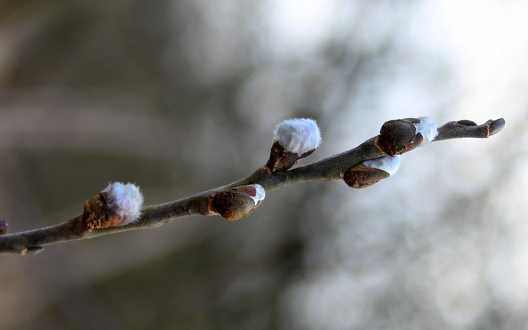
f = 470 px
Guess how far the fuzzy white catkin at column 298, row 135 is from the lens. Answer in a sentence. The estimated depth of the fuzzy white catkin at column 298, row 135 from the camera is 8.1cm.
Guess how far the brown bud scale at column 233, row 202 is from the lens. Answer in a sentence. The estimated depth of the brown bud scale at column 233, row 202 from the camera is 7.4cm.
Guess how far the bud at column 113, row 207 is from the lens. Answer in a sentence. The estimated depth of the bud at column 113, row 207 from the camera is 7.8cm.
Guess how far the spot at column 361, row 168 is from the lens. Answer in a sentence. The estimated depth of the spot at column 361, row 168 from the camera is 7.9cm.
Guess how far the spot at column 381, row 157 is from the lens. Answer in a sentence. The estimated depth of the spot at column 381, row 157 from the camera is 8.0cm.
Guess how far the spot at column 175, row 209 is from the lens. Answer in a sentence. The estimated depth of the spot at column 175, row 209 from the camera is 8.2cm.
